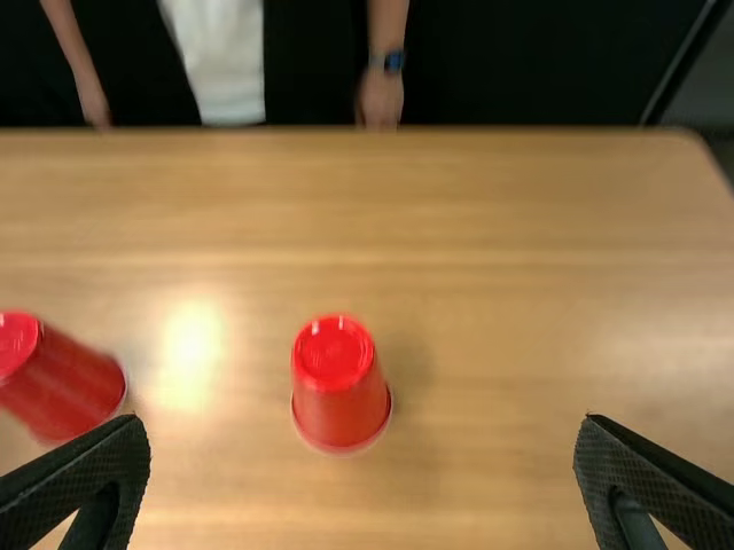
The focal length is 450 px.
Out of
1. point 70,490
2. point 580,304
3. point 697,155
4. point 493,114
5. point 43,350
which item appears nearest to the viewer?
point 70,490

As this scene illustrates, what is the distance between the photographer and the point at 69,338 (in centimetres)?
38.5

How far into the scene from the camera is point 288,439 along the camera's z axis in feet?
1.337

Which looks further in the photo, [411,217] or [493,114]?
[493,114]

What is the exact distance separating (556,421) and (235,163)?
0.507 metres

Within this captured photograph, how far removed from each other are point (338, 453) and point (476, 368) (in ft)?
0.516

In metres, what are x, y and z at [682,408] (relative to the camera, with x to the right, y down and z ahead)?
(0.306, 0.125, 0.417)

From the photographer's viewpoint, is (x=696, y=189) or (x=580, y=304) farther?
(x=696, y=189)

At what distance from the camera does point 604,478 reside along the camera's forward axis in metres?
0.083

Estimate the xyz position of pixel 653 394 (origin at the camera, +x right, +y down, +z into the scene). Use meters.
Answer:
(0.283, 0.114, 0.424)

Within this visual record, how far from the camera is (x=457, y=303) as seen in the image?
1.596 ft

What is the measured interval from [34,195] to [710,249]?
0.861 meters

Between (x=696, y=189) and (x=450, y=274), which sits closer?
(x=450, y=274)

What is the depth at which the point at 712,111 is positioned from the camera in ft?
4.458

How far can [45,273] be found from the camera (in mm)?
519

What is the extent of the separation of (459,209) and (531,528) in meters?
0.357

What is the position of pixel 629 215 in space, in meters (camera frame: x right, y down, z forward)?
(0.338, -0.077, 0.553)

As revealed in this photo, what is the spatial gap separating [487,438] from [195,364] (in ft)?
0.961

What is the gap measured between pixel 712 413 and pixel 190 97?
0.744 metres

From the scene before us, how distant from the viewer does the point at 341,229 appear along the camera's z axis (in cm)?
54.8

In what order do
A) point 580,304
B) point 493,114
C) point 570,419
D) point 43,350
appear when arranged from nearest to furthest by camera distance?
point 43,350, point 570,419, point 580,304, point 493,114

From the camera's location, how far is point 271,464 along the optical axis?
15.56 inches

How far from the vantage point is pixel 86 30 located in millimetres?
588
